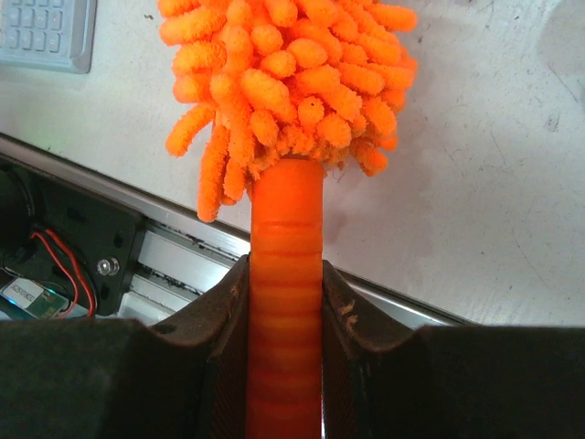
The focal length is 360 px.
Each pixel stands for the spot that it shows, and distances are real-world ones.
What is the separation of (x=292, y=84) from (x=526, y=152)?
0.129 meters

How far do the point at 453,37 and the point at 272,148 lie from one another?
128 mm

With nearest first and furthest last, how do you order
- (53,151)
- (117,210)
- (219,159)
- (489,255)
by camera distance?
1. (219,159)
2. (489,255)
3. (117,210)
4. (53,151)

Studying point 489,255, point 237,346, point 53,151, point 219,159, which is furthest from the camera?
point 53,151

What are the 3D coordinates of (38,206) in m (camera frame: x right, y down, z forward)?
(-0.162, -0.011, 0.230)

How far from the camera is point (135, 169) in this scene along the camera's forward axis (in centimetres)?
22.6

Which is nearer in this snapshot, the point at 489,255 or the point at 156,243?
the point at 489,255

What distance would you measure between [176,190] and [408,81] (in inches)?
5.98

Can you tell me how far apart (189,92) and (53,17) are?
6.97 inches

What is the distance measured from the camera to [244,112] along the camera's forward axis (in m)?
0.101

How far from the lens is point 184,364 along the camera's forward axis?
0.160ft

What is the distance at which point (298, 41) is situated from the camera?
0.326 feet

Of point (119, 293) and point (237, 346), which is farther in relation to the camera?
point (119, 293)

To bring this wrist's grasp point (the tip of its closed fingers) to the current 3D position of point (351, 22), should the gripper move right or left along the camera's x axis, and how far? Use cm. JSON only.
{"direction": "right", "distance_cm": 1.9}

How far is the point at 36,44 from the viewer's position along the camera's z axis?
8.67 inches

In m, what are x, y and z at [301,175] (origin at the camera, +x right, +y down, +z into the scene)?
(0.003, -0.015, 0.112)

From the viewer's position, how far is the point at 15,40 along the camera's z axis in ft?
0.734

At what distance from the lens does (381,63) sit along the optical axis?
113 millimetres

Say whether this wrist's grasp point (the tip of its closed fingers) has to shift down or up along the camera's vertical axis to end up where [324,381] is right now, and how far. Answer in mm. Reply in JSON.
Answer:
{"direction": "down", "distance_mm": 27}

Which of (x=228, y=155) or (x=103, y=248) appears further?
(x=103, y=248)

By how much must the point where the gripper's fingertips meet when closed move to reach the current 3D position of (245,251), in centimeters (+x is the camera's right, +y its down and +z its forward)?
(-2.5, -0.1, 6.0)

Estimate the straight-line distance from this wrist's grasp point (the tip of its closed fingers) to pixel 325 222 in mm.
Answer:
55

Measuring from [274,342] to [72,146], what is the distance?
8.23 inches

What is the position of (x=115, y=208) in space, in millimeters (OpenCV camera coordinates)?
(-107, -9, 219)

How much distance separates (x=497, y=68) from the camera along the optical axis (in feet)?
0.562

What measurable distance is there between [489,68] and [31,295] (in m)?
0.297

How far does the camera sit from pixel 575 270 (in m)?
0.168
